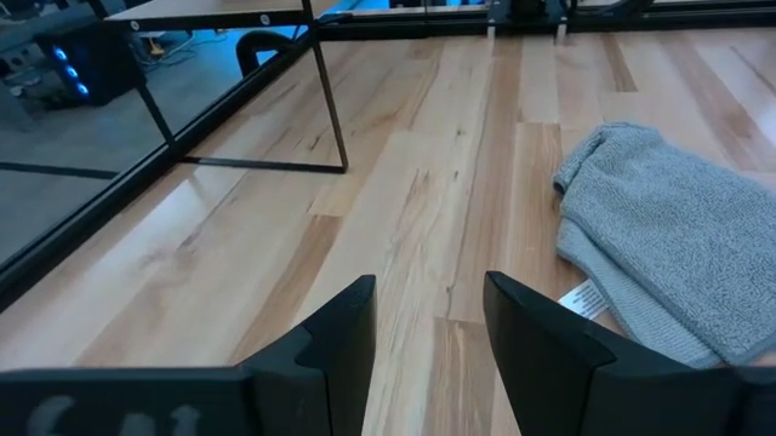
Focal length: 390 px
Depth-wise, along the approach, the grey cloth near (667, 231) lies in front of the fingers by 15.6 cm.
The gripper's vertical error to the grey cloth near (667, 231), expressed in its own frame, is 4.3 cm down.
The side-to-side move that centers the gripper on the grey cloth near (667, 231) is 18.0 cm right.
